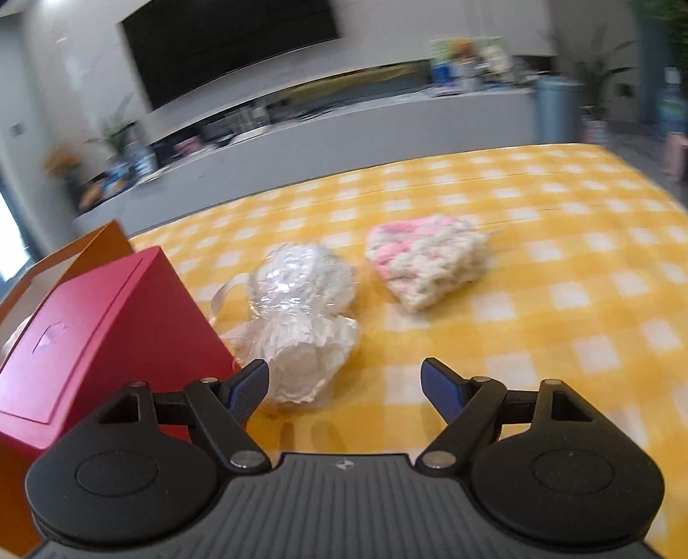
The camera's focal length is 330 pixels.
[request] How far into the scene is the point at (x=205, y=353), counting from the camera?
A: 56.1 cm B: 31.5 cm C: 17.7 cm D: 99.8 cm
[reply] C
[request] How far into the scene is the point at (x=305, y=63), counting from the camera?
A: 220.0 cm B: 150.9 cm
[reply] B
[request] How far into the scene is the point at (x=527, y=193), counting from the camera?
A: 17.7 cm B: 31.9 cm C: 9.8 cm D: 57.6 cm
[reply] B
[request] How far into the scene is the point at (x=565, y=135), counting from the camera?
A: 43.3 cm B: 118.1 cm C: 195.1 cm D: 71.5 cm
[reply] B
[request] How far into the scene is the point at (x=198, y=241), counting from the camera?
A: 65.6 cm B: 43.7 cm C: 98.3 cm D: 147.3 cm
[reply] B
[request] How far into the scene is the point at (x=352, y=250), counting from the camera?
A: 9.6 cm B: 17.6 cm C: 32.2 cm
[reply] C
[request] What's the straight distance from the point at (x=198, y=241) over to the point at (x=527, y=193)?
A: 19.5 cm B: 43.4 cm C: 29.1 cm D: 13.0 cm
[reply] B
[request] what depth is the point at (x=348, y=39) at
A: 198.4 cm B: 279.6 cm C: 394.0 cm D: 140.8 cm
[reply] D
